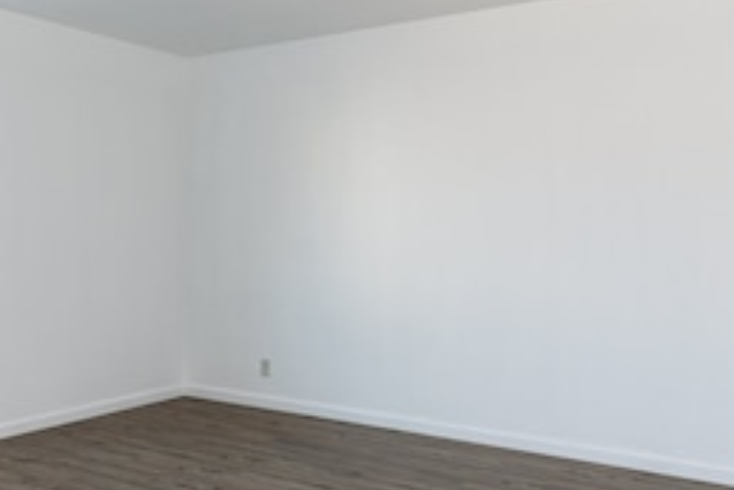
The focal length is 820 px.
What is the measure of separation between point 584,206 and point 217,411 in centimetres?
271

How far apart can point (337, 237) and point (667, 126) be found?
2.04 m

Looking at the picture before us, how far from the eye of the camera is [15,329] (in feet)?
15.2

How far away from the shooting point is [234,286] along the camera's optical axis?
583 centimetres

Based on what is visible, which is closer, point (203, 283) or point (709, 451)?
point (709, 451)

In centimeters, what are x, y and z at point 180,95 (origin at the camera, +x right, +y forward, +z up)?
(-142, 593, 112)

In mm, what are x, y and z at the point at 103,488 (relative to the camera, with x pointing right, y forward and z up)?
(-1289, 3805, -1179)

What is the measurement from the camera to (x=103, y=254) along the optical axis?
528 centimetres

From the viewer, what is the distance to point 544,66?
4.83 meters

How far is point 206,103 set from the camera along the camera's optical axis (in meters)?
5.97

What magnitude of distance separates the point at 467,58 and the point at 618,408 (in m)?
2.15

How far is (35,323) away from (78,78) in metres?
1.61

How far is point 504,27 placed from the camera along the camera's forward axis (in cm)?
492

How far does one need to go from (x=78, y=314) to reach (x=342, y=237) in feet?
5.94

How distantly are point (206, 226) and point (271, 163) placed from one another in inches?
28.9

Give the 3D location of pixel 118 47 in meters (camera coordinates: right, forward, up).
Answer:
(-1.73, 5.37, 1.36)

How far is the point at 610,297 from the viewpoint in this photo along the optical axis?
15.4 ft

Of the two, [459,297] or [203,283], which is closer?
[459,297]

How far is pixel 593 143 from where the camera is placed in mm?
4723

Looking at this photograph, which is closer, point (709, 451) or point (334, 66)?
point (709, 451)

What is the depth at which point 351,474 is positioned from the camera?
4.28 meters
